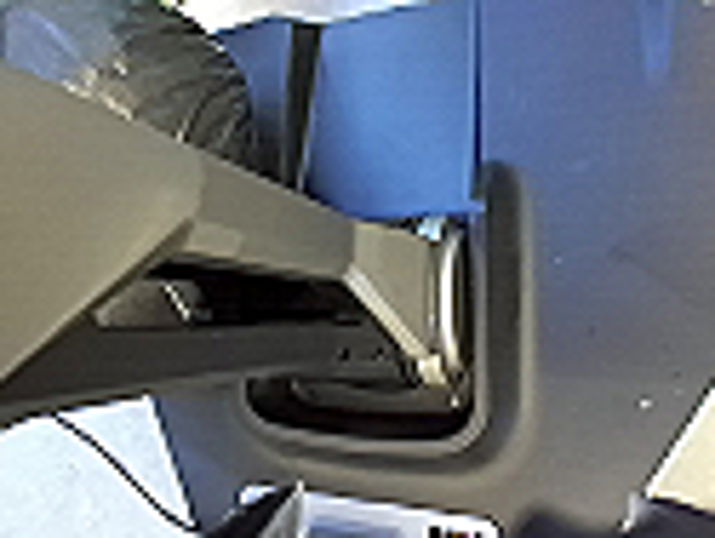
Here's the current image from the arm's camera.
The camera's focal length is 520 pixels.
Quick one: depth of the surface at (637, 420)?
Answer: 0.319 meters
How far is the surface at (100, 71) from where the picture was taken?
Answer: 0.316 meters
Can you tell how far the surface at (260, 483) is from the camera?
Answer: 0.460 meters
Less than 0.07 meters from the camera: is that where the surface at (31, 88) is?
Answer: Nope
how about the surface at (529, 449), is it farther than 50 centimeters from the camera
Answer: Nope
